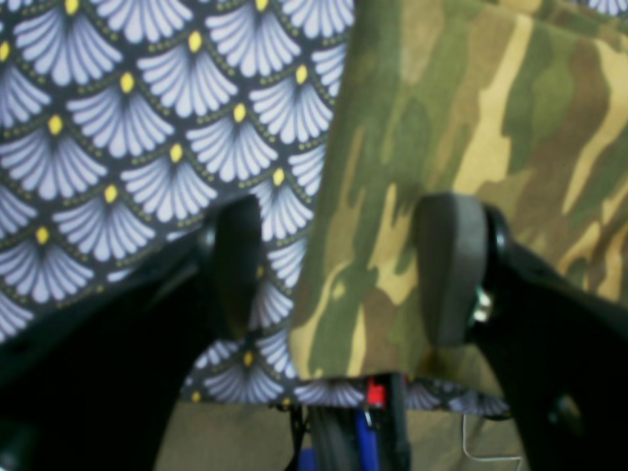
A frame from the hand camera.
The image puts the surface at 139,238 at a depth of 14.2 centimetres.
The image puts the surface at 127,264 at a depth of 14.3 centimetres.
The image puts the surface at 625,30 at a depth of 13.4 centimetres.
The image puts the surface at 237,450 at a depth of 90.8 centimetres.
